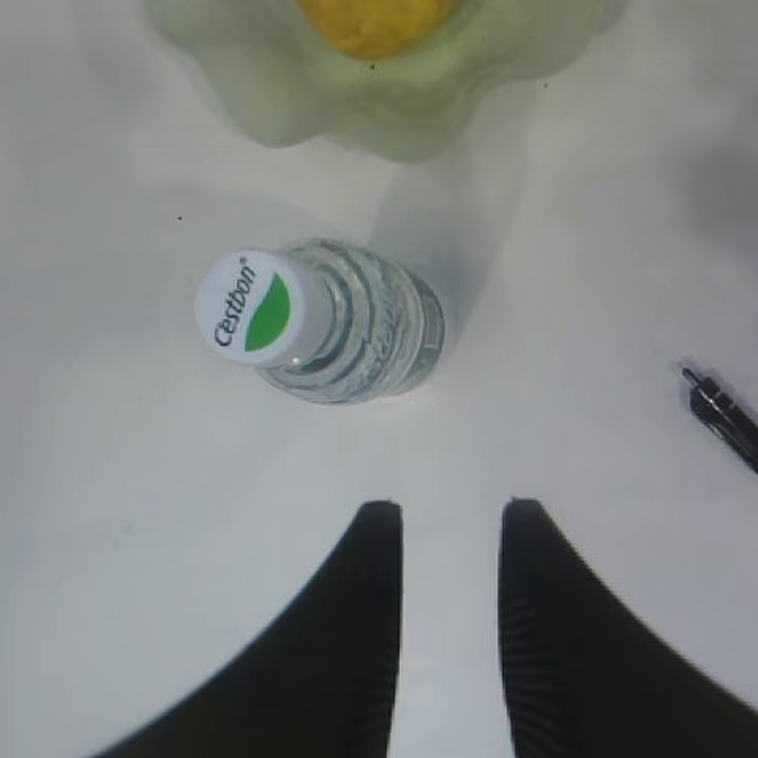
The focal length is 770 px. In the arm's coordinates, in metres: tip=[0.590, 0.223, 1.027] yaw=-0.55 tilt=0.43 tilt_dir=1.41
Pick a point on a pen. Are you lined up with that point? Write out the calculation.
Pen: at (712, 406)
Going straight down, the gripper lands at: (534, 436)
Offset right in the picture ≈ 0.079 m
Offset up in the picture ≈ 0.015 m
Picture right, in the arm's axes = (cos(yaw), sin(yaw)) = (cos(-0.55), sin(-0.55)) = (0.853, -0.523)
Picture up, in the arm's axes = (-sin(yaw), cos(yaw)) = (0.523, 0.853)
Move = offset right * picture right + offset up * picture up = 0.079 * (0.853, -0.523) + 0.015 * (0.523, 0.853) = (0.075, -0.029) m
Goal = tip + move = (0.590, 0.223) + (0.075, -0.029) = (0.665, 0.194) m
Distance to move = sqrt(0.075^2 + (-0.029)^2) = 0.080 m
Lined up (within 0.02 m)? 0.080 >= 0.02, so no
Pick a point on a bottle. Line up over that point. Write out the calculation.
Bottle: at (333, 322)
Going straight down, the gripper lands at: (534, 436)
Offset right in the picture ≈ -0.049 m
Offset up in the picture ≈ 0.044 m
Picture right, in the arm's axes = (cos(yaw), sin(yaw)) = (cos(-0.55), sin(-0.55)) = (0.853, -0.523)
Picture up, in the arm's axes = (-sin(yaw), cos(yaw)) = (0.523, 0.853)
Move = offset right * picture right + offset up * picture up = -0.049 * (0.853, -0.523) + 0.044 * (0.523, 0.853) = (-0.019, 0.063) m
Goal = tip + move = (0.590, 0.223) + (-0.019, 0.063) = (0.571, 0.286) m
Distance to move = sqrt((-0.019)^2 + 0.063^2) = 0.066 m
Lined up before the move (within 0.02 m)? 0.066 >= 0.02, so no
